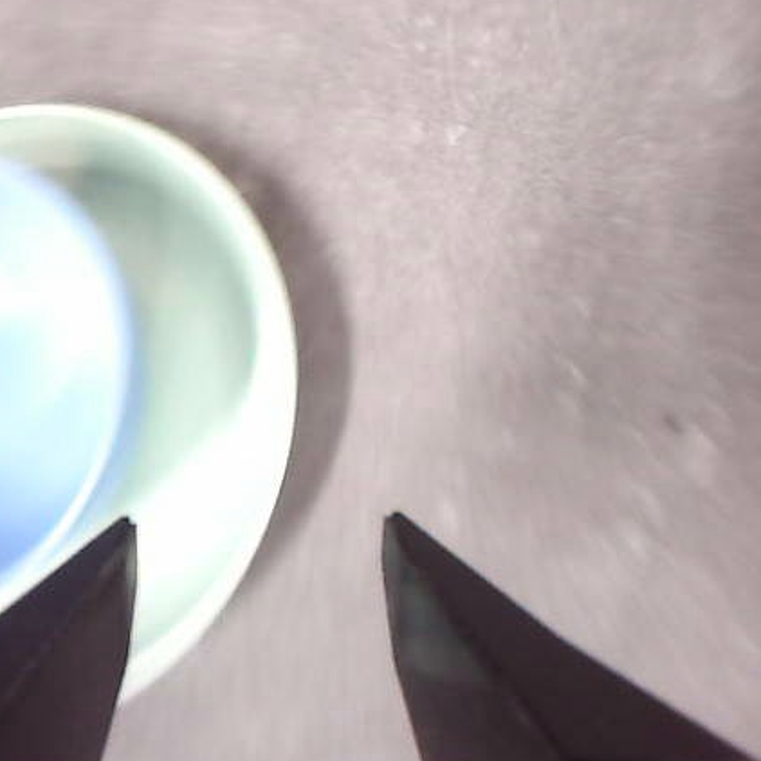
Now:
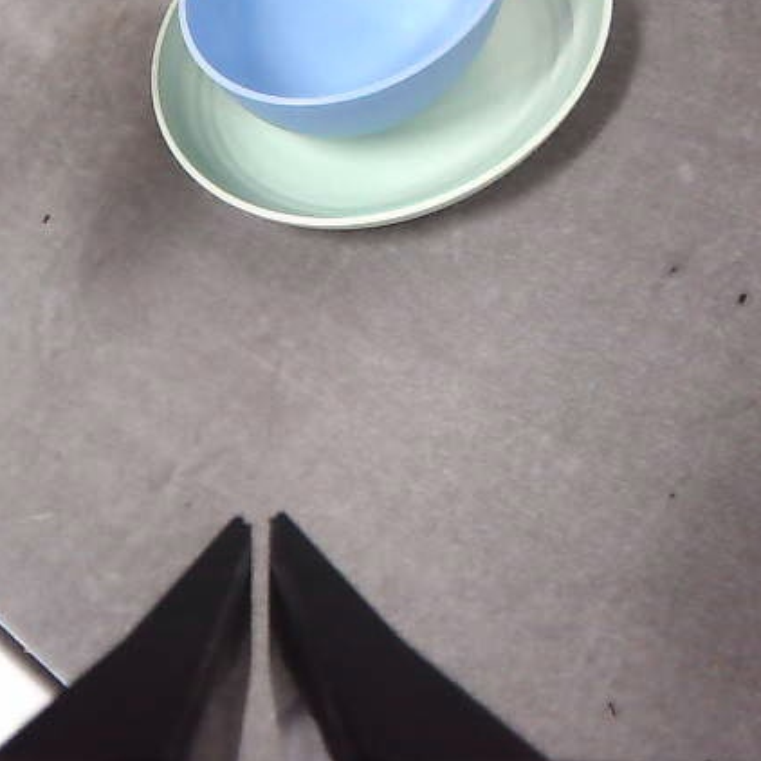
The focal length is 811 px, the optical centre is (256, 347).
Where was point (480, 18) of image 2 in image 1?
[106, 462]
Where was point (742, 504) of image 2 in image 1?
out of view
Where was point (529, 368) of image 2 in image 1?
out of view
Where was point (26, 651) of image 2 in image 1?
out of view
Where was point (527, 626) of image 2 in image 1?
out of view
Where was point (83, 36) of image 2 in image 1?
out of view
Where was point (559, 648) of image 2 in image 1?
out of view
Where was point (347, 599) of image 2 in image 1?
on the gripper
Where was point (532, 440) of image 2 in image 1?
out of view
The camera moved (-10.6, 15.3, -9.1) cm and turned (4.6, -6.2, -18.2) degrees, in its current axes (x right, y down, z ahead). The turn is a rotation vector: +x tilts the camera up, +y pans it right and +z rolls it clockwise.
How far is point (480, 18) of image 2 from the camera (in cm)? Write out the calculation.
Same point in image 1: (106, 462)
Lens distortion: small
Without the rotation = (106, 462) rotated by (-4.6, 6.2, 18.2) degrees = (154, 487)
Disparity in y = 487 − 18 = 469 px
Pixels from centre = 487 − 347 = 140 px
Depth = (focal length × move down − pixels from centre × move ahead) ÷ disparity = (811 × 15.3 − 140 × (-9.1)) ÷ 469 = (12408.3 − (-1274)) ÷ 469 = 13682.3 ÷ 469 = 29.2 cm
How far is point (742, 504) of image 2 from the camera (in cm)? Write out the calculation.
Same point in image 1: out of view, so can't triangulate
Depth by eye ≈ 26.5 cm
